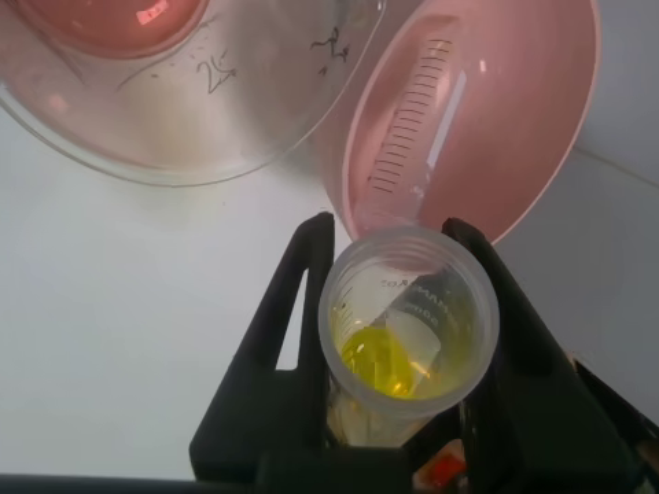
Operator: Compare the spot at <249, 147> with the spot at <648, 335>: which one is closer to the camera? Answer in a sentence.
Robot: I'd say the spot at <249, 147>.
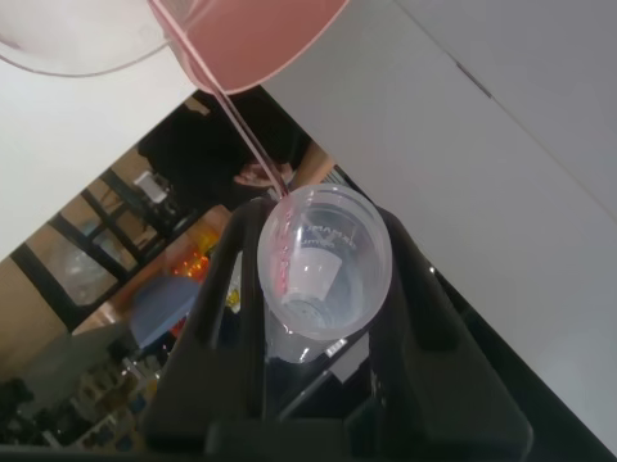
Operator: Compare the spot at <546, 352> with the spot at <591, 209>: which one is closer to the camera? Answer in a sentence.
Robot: I'd say the spot at <591, 209>.
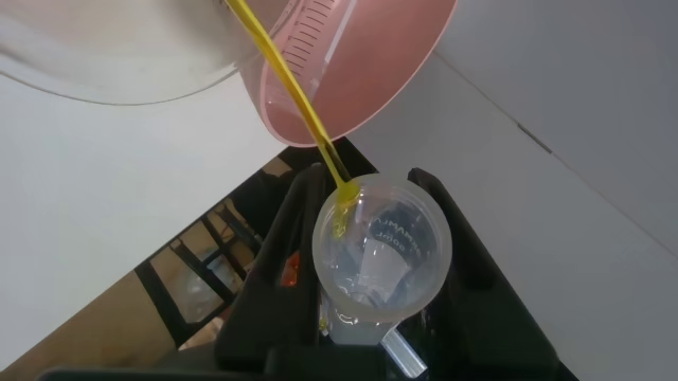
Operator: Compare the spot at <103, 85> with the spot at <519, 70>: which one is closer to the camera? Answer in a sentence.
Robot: I'd say the spot at <103, 85>.
